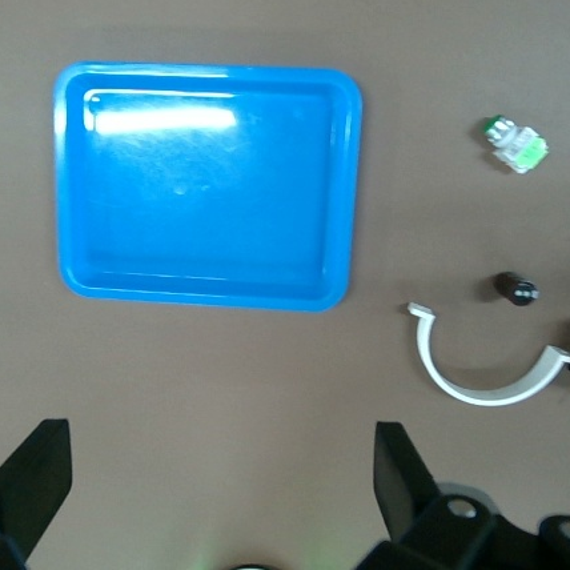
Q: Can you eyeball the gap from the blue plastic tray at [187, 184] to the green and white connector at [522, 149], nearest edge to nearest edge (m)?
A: 0.132 meters
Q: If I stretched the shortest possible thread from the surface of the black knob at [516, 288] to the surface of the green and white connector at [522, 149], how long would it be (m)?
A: 0.110 meters
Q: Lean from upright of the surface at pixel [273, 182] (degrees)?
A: 90 deg
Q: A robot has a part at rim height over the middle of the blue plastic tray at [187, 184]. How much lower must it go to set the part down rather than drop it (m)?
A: 0.026 meters
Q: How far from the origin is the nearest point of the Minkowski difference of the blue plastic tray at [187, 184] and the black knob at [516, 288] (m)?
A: 0.168 meters
